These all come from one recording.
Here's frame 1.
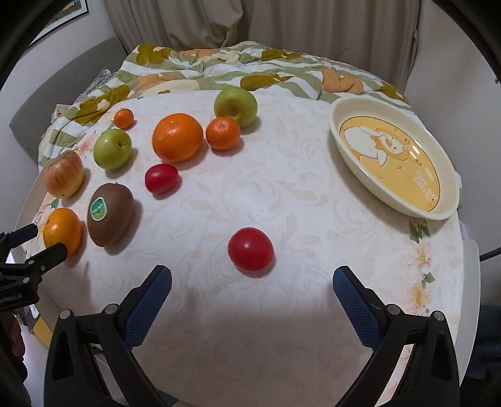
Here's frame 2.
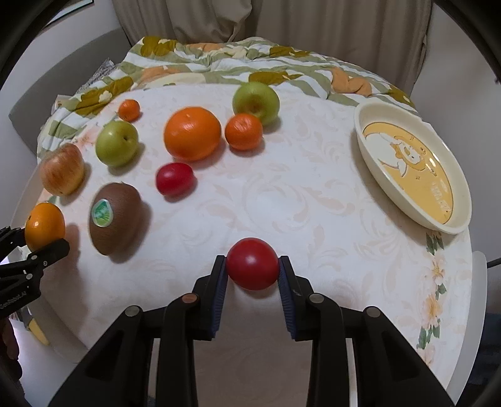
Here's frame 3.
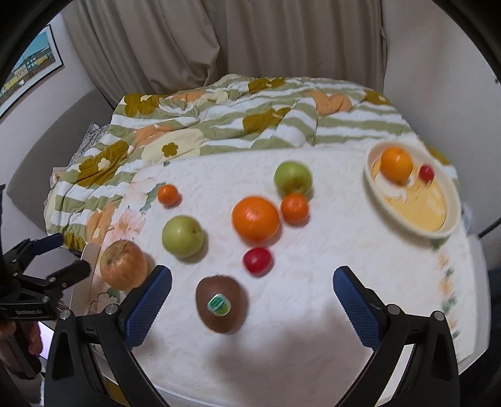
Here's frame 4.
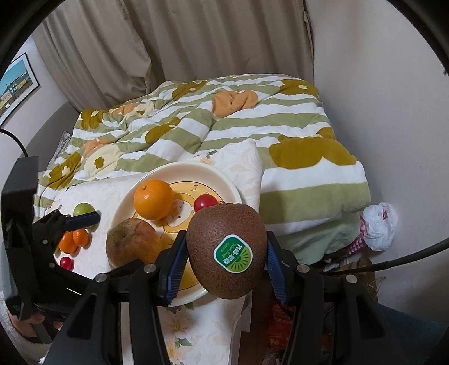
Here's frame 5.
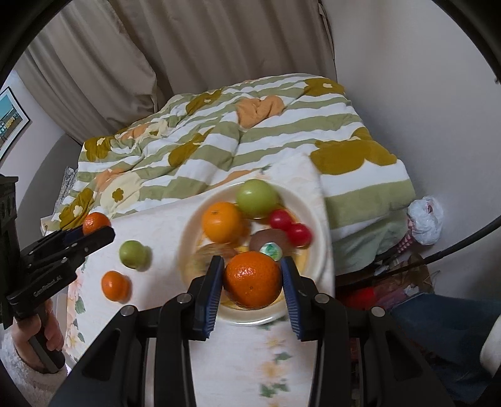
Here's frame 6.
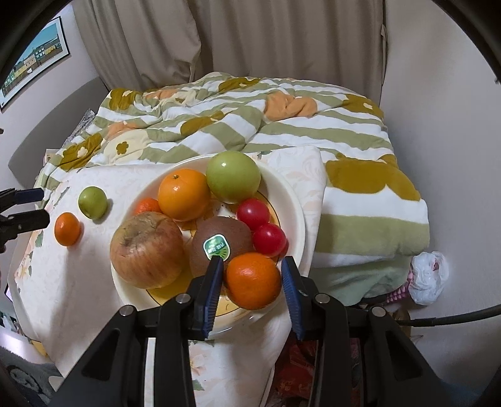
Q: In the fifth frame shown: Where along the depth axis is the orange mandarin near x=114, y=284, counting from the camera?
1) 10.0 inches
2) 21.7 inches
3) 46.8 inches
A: 1
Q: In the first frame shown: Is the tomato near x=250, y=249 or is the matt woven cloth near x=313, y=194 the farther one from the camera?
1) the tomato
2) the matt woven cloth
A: 2
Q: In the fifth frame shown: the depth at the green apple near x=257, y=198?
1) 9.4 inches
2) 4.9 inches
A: 1
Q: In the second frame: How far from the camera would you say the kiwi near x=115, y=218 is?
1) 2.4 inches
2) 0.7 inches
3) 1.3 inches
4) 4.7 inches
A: 4
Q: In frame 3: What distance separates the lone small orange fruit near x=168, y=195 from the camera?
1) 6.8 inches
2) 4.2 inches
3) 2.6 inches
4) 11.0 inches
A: 4
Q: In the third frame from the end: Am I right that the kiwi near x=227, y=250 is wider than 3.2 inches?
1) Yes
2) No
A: 2
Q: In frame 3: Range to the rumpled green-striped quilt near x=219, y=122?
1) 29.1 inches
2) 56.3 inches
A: 1
